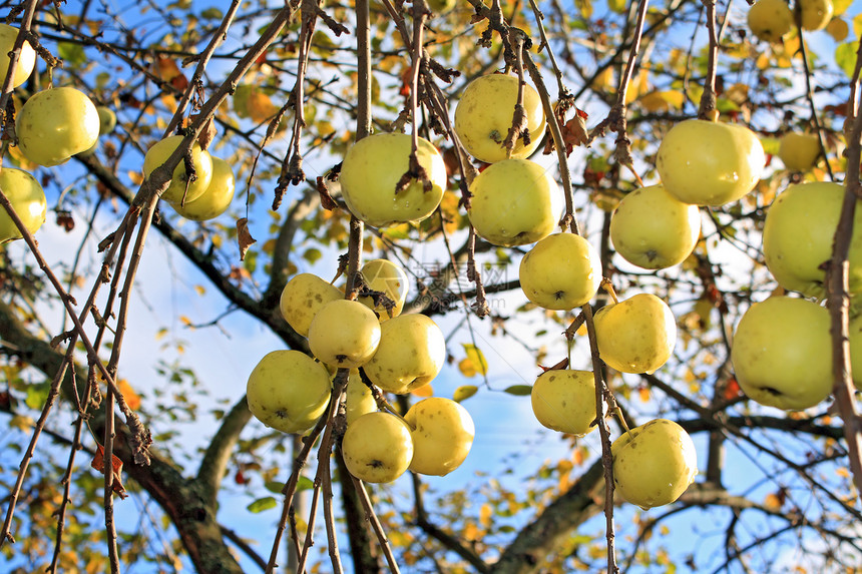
<question>Please give distance of the apple cluster at pixel column 379, row 362 from the yellow apple at pixel column 784, row 353. Use centimetres.</question>
<answer>27.7</answer>
<question>If you measured from the camera, would the apple cluster at pixel column 379, row 362 or the yellow apple at pixel column 784, row 353 be closer?</question>
<answer>yellow apple</answer>
<question>How wide is the yellow apple at pixel column 784, row 353 from the gripper's point of view (centimetres)?</question>
<answer>6.9</answer>
<question>Would a 10 cm slot accommodate the apple cluster at pixel column 379, row 362 widthwise?</question>
<answer>no</answer>
